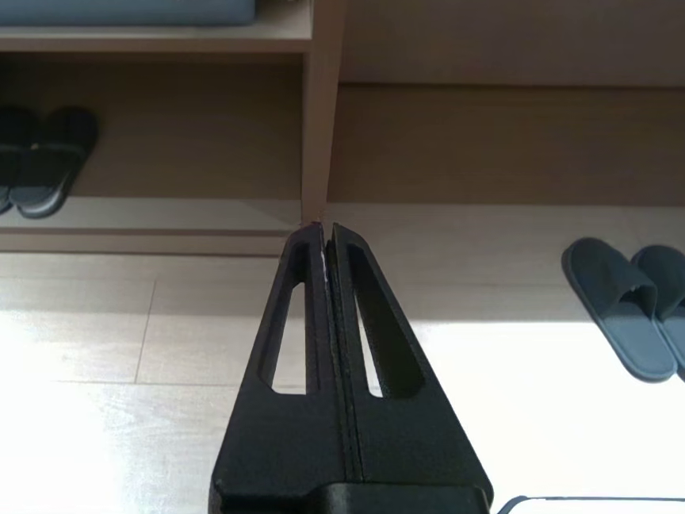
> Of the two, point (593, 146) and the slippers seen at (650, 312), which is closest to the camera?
The slippers seen at (650, 312).
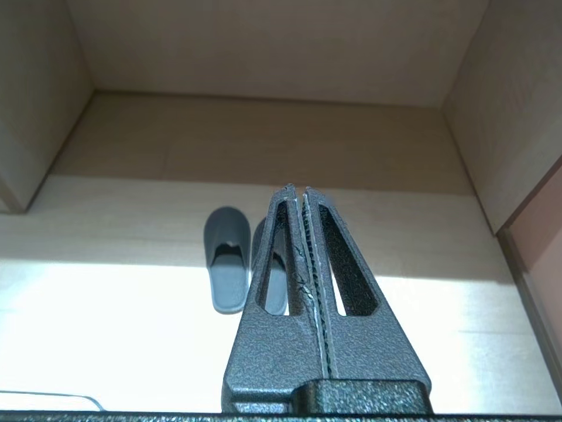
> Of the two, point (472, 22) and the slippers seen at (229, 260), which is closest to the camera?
The slippers seen at (229, 260).
